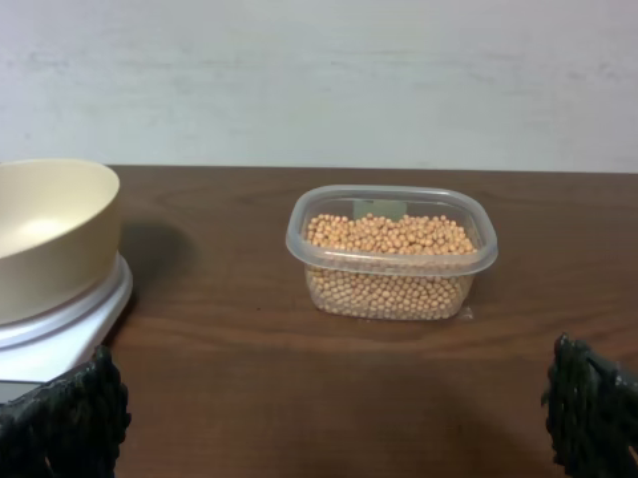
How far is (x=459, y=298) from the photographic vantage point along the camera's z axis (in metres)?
0.327

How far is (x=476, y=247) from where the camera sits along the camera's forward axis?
326mm

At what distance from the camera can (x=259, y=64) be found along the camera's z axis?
55.7cm

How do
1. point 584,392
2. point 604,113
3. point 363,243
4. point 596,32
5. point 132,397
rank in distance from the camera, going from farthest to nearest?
point 604,113
point 596,32
point 363,243
point 132,397
point 584,392

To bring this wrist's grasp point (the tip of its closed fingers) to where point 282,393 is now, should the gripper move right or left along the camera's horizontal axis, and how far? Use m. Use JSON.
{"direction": "left", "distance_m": 0.026}

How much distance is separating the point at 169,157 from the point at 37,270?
385 mm

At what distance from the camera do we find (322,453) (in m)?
0.253

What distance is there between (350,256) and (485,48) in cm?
40.0

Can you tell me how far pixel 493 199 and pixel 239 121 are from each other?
35.0 cm

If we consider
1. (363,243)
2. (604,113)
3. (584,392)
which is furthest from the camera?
(604,113)

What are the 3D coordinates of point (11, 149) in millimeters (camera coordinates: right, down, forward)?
(-444, -130, 625)

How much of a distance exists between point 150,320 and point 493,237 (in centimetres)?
27.7

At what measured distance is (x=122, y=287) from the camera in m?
0.354

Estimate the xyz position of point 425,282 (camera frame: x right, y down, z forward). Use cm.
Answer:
(7.8, 3.1, 31.2)

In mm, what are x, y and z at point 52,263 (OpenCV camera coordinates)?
(-167, 15, 273)

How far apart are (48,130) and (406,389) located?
600mm

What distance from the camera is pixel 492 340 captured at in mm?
323

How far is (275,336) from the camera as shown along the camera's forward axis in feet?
1.101

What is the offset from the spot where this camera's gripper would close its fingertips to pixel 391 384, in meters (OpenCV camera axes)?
(0.048, 0.065, 0.199)

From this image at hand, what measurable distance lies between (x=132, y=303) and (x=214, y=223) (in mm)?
141

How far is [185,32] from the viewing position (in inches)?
21.25

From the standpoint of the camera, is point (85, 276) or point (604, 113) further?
point (604, 113)

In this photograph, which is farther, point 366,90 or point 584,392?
point 366,90

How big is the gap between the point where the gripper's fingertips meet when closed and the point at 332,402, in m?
0.201

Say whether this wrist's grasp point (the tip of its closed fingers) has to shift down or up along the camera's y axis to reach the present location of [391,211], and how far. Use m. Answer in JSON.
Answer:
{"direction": "up", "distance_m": 0.059}

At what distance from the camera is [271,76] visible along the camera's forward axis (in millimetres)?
564

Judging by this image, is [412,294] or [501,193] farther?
[501,193]
